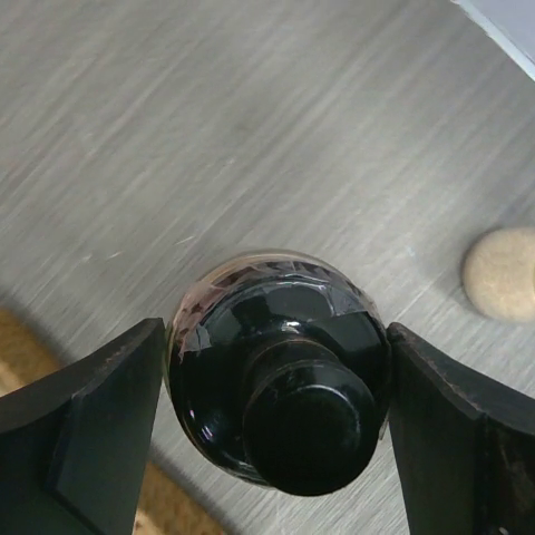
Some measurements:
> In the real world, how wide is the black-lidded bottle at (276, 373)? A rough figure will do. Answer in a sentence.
To fit around the black-lidded bottle at (276, 373), the fingers should spread 6 centimetres.
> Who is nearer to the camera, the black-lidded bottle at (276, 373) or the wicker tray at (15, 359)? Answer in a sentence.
Comparing the black-lidded bottle at (276, 373) and the wicker tray at (15, 359), the smaller distance from the camera belongs to the black-lidded bottle.
